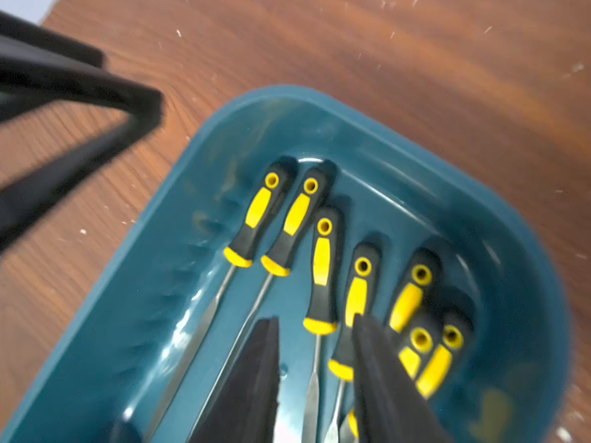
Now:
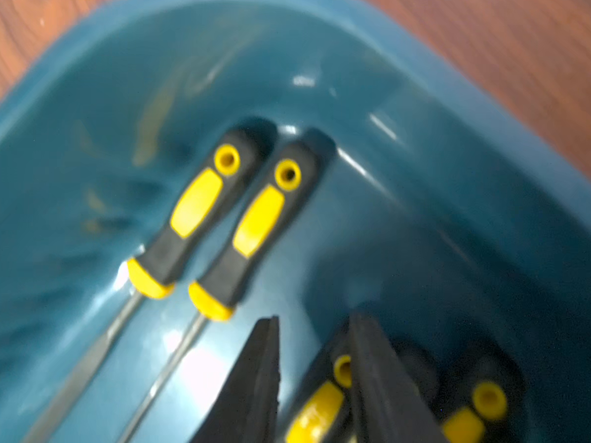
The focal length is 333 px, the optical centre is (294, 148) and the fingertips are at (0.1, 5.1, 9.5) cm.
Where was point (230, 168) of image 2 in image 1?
[274, 184]
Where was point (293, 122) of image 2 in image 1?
[309, 156]
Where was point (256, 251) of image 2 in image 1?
[298, 231]
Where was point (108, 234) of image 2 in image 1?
[212, 235]
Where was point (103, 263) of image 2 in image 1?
[211, 253]
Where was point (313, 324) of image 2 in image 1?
[337, 269]
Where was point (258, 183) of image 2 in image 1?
[294, 192]
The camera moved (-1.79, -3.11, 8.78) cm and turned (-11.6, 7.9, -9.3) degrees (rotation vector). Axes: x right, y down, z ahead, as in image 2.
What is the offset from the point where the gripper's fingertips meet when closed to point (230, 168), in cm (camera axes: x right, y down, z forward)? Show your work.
Same point in image 1: (274, 184)
Lens distortion: small
Corrected for the turn = (274, 184) rotated by (11.6, -7.9, 9.3) degrees = (227, 109)
Shift in y = 109 - 168 = -59 px
Pixels from centre = 109 - 148 = -39 px
Depth = (focal length * move down - pixels from centre * move ahead) / shift = (333 * (-3.11) - (-39) * 8.78) / (-59) = (-1035.63 - (-342.42)) / (-59) = -693.21 / (-59) = 11.7 cm
Right of the camera = (x - centre x) * depth / focal length = (230 - 294) * 11.7 / 333 = -2.2 cm
Down from the camera = (y - centre y) * depth / focal length = (168 - 148) * 11.7 / 333 = 0.7 cm
From the fingertips = (right, down, depth) - fingertips = (-2.2, 0.7, 11.7) - (0.1, 5.1, 9.5) = (-2.3, -4.4, 2.2) cm
Between the fingers? no
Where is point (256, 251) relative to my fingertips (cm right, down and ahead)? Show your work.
Same point in image 1: (298, 231)
Lens distortion: small
Corrected for the turn = (298, 231) rotated by (11.6, -7.9, 9.3) degrees = (245, 158)
Shift in y = 158 - 251 = -93 px
Pixels from centre = 158 - 148 = 10 px
Depth = (focal length * move down - pixels from centre * move ahead) / shift = (333 * (-3.11) - 10 * 8.78) / (-93) = (-1035.63 - 87.8) / (-93) = -1123.43 / (-93) = 12.1 cm
Right of the camera ≈ -1.4 cm
Down from the camera ≈ 3.5 cm
From the fingertips = (right, down, depth) - fingertips = (-1.4, 3.5, 12.1) - (0.1, 5.1, 9.5) = (-1.5, -1.6, 2.6) cm
Between the fingers? no
